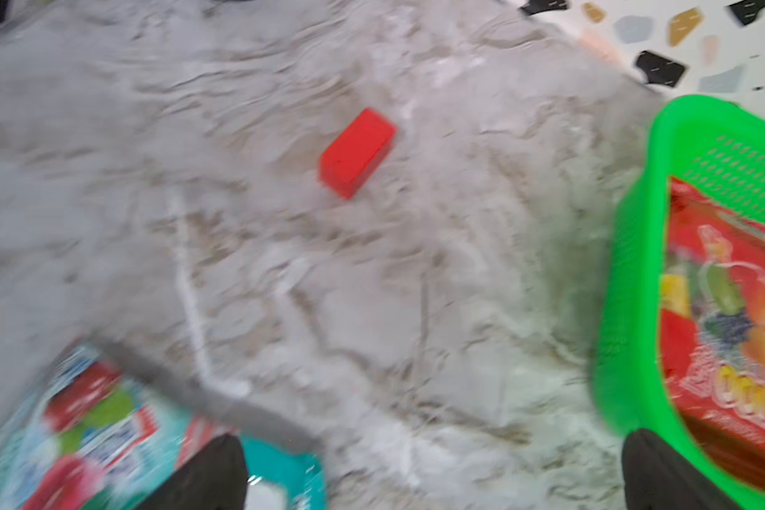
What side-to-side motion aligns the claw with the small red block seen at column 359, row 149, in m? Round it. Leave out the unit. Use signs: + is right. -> -0.05
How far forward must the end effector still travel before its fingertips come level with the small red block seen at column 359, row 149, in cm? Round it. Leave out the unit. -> 22
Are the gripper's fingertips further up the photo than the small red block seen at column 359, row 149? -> no
